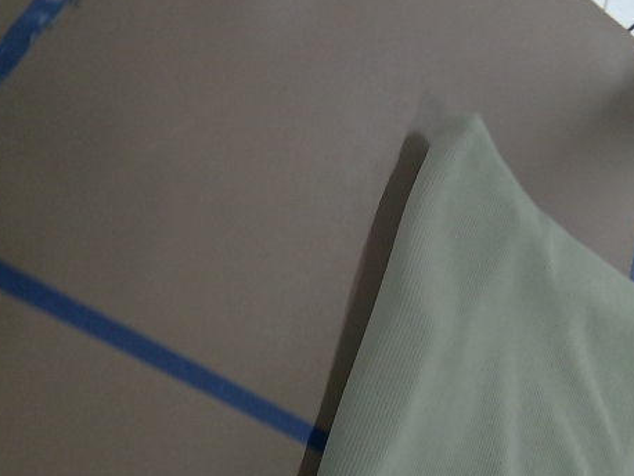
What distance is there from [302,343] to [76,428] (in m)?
0.104

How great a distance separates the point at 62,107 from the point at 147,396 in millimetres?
121

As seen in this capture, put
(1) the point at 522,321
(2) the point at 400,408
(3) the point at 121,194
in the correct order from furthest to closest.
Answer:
(1) the point at 522,321 > (2) the point at 400,408 > (3) the point at 121,194

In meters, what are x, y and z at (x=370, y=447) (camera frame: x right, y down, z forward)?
(0.025, 0.100, 0.302)

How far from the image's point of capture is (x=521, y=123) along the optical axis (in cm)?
42.3

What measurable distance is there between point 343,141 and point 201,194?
0.089 metres

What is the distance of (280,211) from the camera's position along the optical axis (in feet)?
1.014

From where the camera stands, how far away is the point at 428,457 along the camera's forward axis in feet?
1.066

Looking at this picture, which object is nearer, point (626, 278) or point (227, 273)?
point (227, 273)

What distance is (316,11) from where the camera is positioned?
0.347m

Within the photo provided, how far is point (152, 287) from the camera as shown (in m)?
0.268

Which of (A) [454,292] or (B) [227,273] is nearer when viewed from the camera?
(B) [227,273]

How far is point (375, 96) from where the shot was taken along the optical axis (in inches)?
14.12

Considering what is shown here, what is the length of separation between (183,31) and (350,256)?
0.133m

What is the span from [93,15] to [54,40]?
22mm

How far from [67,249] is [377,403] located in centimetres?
15.9

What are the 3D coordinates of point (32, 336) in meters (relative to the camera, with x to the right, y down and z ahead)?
(-0.105, 0.037, 0.240)

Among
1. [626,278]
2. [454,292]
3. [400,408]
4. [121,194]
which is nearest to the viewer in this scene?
[121,194]

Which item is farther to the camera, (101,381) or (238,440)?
(238,440)

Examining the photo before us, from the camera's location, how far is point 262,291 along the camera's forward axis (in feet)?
0.965

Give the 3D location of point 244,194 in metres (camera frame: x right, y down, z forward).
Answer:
(-0.034, -0.020, 0.301)

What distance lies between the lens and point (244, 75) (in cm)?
31.5

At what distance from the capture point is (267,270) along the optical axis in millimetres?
298
